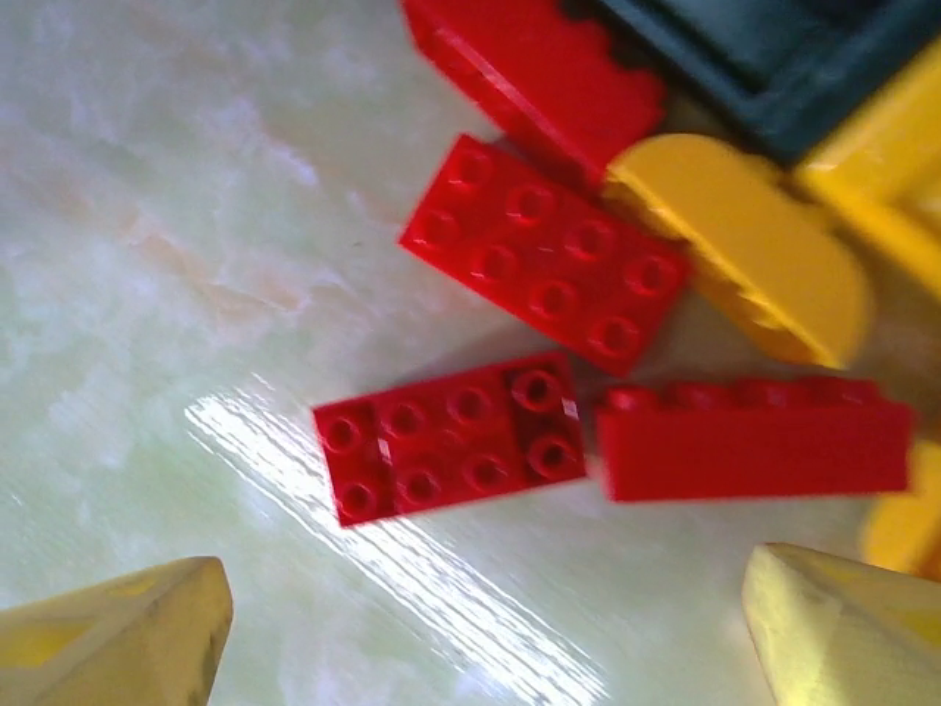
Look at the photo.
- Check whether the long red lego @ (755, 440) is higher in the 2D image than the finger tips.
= yes
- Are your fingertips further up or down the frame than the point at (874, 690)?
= up
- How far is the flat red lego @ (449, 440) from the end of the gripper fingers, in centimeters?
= 4.8
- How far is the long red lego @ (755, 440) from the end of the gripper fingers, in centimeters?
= 6.7
